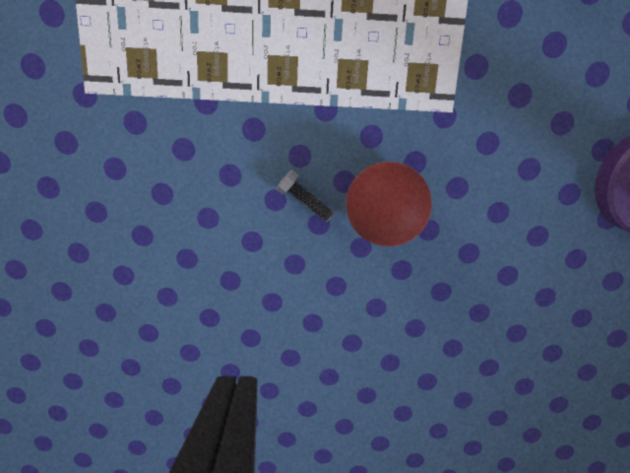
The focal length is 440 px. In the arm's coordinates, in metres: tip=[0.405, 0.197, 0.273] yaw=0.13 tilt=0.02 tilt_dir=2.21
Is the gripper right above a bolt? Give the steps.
Bolt: pixel (303, 195)
Going straight down, the gripper lands at: (291, 185)
Offset right in the image ≈ 0.011 m
Offset up in the image ≈ -0.008 m
Image right, in the arm's axes = (cos(yaw), sin(yaw)) = (cos(0.13), sin(0.13)) = (0.992, 0.130)
Image up, in the arm's axes = (-sin(yaw), cos(yaw)) = (-0.130, 0.992)
Move = offset right * image right + offset up * image up = 0.011 * (0.992, 0.130) + (-0.008) * (-0.130, 0.992) = (0.012, -0.007) m
Goal = tip + move = (0.405, 0.197) + (0.012, -0.007) = (0.417, 0.190) m
Distance to move = sqrt(0.012^2 + (-0.007)^2) = 0.014 m
Lined up (within 0.02 m)? 0.014 < 0.02, so yes
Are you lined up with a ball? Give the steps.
Ball: pixel (389, 204)
Going straight down, the gripper lands at: (291, 185)
Offset right in the image ≈ 0.073 m
Offset up in the image ≈ -0.003 m
Image right, in the arm's axes = (cos(yaw), sin(yaw)) = (cos(0.13), sin(0.13)) = (0.992, 0.130)
Image up, in the arm's axes = (-sin(yaw), cos(yaw)) = (-0.130, 0.992)
Move = offset right * image right + offset up * image up = 0.073 * (0.992, 0.130) + (-0.003) * (-0.130, 0.992) = (0.073, 0.007) m
Goal = tip + move = (0.405, 0.197) + (0.073, 0.007) = (0.478, 0.204) m
Distance to move = sqrt(0.073^2 + 0.007^2) = 0.073 m
Lined up (within 0.02 m)? 0.073 >= 0.02, so no
